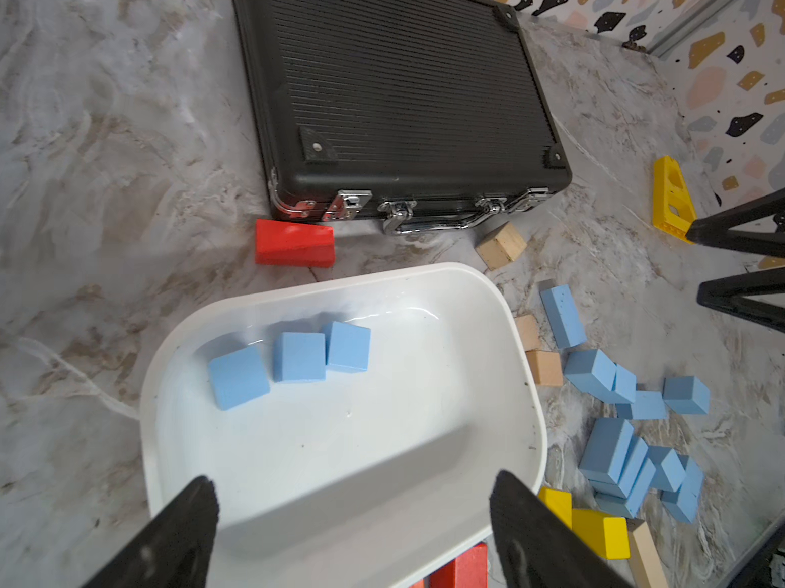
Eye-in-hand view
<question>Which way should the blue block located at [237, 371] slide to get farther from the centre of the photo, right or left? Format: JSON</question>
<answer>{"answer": "left"}</answer>
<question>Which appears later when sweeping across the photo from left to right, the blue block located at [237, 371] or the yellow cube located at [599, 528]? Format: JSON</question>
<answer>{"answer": "the yellow cube"}</answer>
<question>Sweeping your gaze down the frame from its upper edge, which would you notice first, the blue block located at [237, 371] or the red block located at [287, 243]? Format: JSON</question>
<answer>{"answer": "the red block"}</answer>
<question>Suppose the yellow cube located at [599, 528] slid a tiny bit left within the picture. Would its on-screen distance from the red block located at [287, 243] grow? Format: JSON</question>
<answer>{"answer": "no"}</answer>
